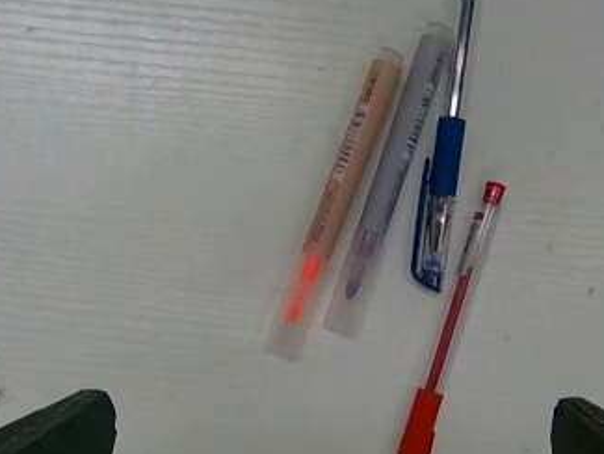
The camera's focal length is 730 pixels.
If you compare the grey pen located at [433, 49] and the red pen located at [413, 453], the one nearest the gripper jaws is the red pen.
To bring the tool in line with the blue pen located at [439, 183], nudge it right.
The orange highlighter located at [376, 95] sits 6.1 in from the gripper's fingertips.
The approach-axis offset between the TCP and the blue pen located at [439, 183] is 5.1 in.
